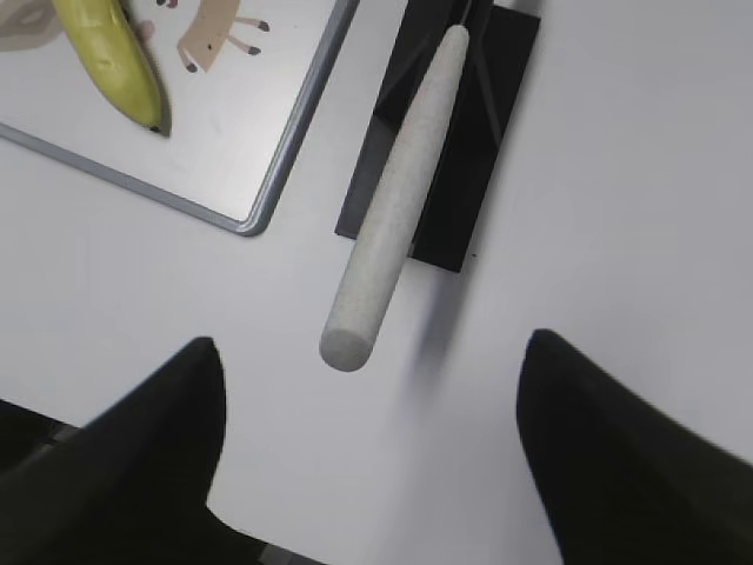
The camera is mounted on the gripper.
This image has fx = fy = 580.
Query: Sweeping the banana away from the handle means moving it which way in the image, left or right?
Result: left
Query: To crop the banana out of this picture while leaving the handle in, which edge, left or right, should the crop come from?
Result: left
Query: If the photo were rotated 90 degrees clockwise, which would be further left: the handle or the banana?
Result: the handle
